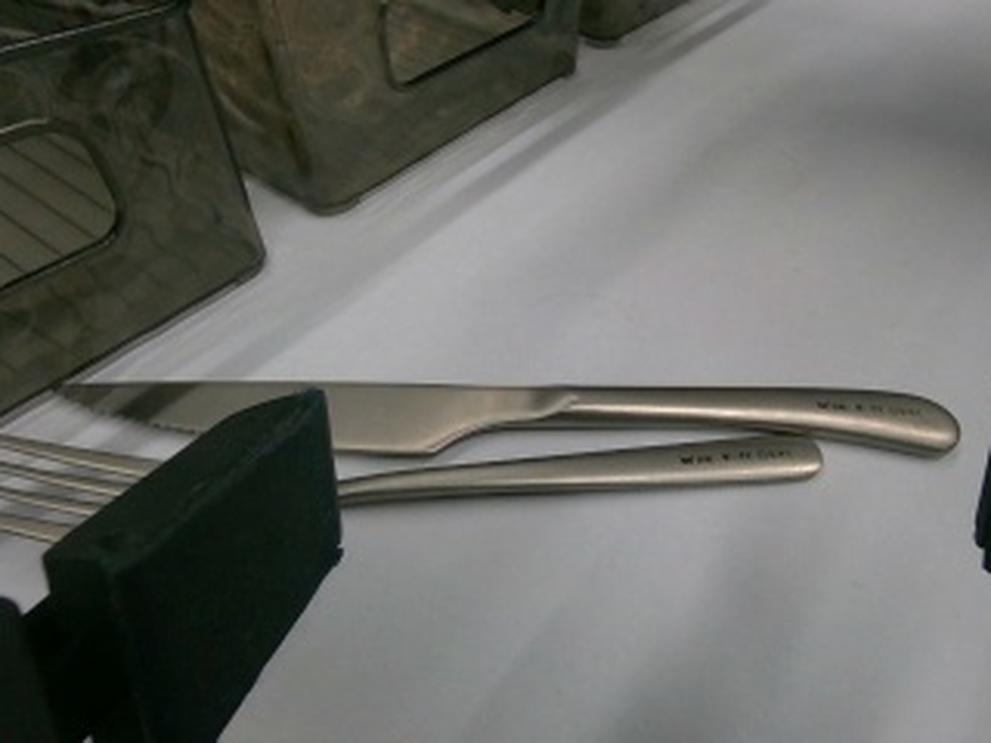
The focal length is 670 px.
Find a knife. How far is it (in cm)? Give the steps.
Location: (391, 419)
Edges: (118, 415), (958, 425)
Size in pixels = √((958 − 118)² + (425 − 415)²) = 840 px
Real size ≈ 21.7 cm
Depth = focal length × real size ÷ size in pixels = 670 × 21.7 ÷ 840 = 17.3 cm
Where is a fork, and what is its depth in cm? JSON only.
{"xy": [744, 459], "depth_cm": 17.0}
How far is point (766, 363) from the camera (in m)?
0.198
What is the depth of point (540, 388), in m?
0.180
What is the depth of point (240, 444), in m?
0.070
